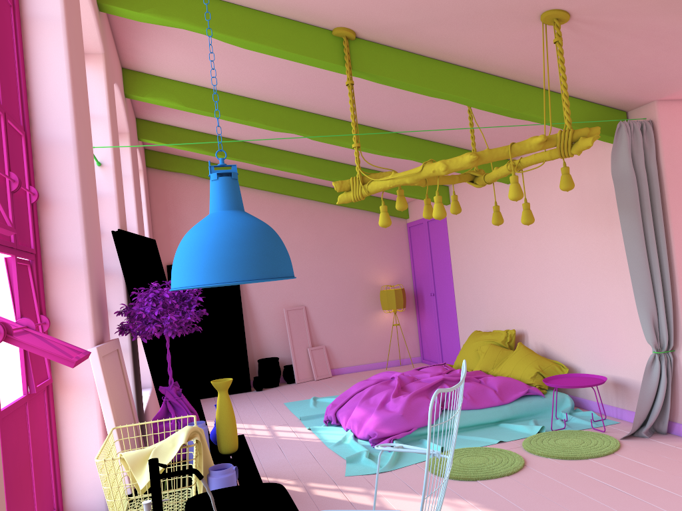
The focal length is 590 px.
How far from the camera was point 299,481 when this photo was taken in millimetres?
5013

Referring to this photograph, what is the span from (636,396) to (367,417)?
2.63 meters

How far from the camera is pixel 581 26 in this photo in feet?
13.6

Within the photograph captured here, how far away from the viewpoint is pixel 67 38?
2818 millimetres

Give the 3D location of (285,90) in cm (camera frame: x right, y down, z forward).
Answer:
(-58, -180, 616)

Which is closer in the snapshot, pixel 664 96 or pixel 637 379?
pixel 664 96

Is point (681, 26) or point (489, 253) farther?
point (489, 253)

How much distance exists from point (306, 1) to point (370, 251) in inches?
261

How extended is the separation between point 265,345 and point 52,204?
756cm

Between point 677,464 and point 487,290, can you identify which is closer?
point 677,464

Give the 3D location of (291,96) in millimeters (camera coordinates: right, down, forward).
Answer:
(-530, -1776, 6307)

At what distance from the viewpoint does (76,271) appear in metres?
2.77

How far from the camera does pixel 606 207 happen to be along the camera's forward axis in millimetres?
5809

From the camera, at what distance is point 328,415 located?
676 centimetres

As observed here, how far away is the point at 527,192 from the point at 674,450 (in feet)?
10.8

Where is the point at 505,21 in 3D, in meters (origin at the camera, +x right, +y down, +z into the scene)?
(1.18, -1.72, 4.22)

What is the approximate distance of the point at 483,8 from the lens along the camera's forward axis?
4089mm

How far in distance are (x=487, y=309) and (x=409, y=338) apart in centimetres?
274

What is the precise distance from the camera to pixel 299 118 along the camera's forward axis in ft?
21.9

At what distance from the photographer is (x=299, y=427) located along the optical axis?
271 inches

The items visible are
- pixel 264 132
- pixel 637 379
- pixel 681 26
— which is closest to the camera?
pixel 681 26

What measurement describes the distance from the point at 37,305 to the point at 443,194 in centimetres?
719

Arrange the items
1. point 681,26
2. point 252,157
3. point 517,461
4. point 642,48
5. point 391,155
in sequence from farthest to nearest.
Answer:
point 252,157
point 391,155
point 517,461
point 642,48
point 681,26
